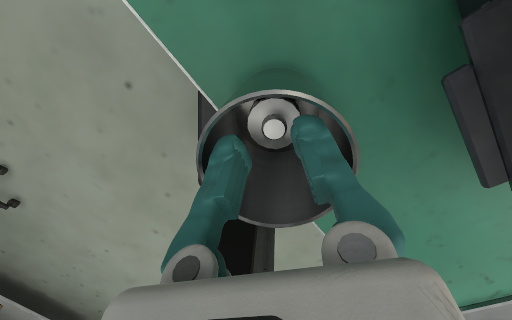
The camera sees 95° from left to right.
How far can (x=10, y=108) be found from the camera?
113.8cm

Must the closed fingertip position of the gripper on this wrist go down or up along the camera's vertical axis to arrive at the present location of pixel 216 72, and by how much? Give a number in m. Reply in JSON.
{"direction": "up", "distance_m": 0.056}

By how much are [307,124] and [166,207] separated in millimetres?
1432

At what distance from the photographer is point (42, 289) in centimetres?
202.7

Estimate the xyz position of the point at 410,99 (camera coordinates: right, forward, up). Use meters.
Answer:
(0.112, 0.170, 0.044)

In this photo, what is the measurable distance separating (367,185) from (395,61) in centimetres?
10.4

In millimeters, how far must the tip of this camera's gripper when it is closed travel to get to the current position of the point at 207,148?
33

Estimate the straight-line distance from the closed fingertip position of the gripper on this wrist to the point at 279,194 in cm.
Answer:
4.6

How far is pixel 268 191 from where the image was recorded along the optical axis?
0.158 m

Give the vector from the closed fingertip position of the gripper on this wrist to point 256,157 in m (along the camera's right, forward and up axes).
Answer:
(-0.007, 0.064, -0.007)

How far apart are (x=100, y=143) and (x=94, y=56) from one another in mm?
430

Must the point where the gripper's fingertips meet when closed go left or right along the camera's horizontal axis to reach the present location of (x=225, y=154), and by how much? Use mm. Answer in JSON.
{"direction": "left", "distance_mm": 22}

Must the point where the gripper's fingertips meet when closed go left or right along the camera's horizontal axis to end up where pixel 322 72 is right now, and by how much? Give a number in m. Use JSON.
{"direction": "right", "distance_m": 0.040}

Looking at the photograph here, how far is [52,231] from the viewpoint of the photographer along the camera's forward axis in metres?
1.602

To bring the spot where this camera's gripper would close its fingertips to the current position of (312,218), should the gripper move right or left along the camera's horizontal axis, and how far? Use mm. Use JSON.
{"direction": "right", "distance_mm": 24}

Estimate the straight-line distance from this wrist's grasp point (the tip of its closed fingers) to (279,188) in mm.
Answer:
48

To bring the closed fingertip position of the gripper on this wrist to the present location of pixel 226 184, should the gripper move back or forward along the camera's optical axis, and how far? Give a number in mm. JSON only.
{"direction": "back", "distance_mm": 25}

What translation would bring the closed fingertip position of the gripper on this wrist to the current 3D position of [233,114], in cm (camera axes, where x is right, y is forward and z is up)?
(-2.4, 5.3, 2.6)

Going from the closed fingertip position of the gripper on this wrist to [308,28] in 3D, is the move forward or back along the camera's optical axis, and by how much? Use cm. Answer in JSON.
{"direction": "forward", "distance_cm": 3.0}

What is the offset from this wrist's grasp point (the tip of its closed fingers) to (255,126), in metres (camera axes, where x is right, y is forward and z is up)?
(-0.008, 0.047, 0.016)
